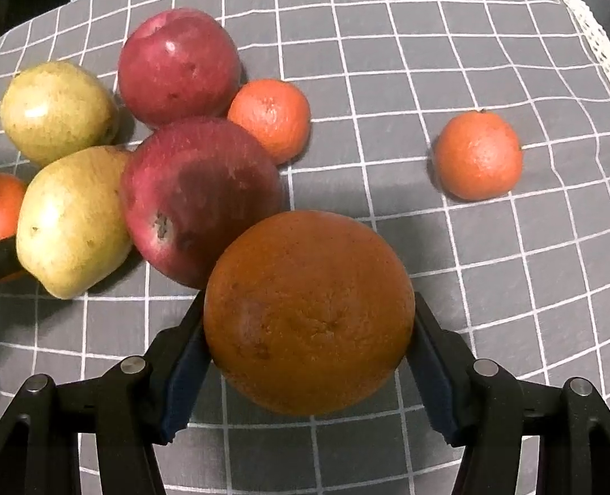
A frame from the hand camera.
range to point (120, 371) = 7.1 centimeters
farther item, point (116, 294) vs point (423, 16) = point (423, 16)
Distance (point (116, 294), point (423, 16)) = 26.9 centimeters
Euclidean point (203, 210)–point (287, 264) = 4.8 centimeters
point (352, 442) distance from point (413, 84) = 20.4 centimeters
